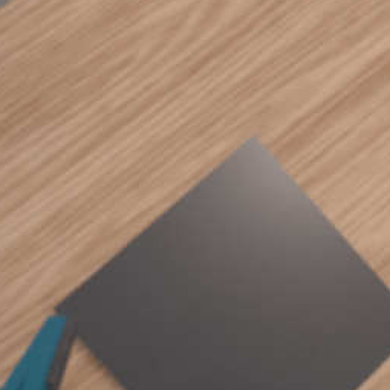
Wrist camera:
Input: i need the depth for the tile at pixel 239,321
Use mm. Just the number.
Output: 194
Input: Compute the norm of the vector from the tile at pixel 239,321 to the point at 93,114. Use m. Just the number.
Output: 0.095
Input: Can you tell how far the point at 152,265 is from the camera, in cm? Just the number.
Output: 19.3
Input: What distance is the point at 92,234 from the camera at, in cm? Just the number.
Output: 19.7
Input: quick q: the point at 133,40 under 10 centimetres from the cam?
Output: No.
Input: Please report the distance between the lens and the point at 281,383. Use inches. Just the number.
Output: 7.6
